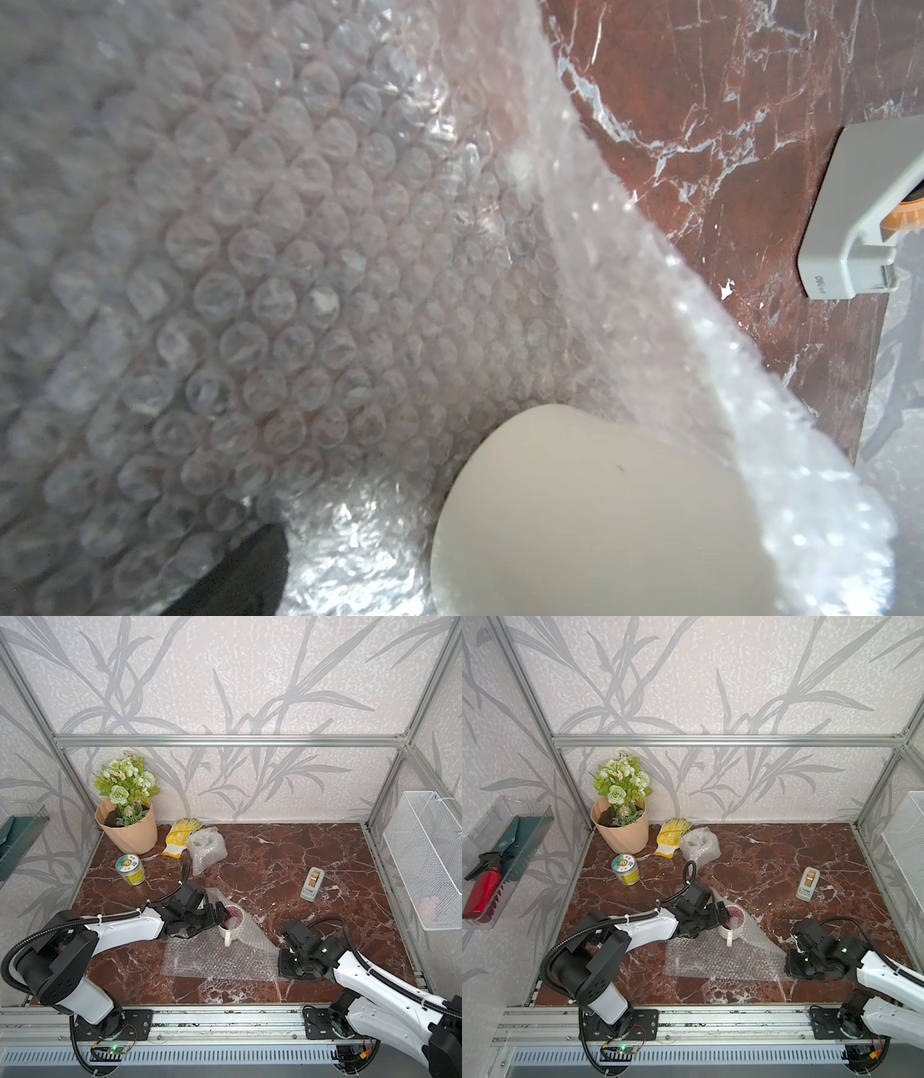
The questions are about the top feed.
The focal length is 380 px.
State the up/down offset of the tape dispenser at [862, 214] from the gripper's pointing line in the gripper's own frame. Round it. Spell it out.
Four centimetres up
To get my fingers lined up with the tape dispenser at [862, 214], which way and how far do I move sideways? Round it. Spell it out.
Twenty-six centimetres to the right
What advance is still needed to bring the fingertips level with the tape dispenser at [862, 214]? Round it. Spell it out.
Nineteen centimetres
